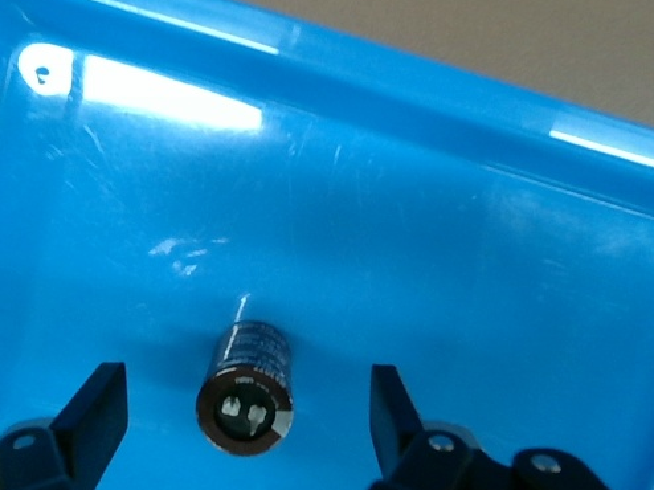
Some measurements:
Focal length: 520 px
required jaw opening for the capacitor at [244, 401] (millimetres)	27
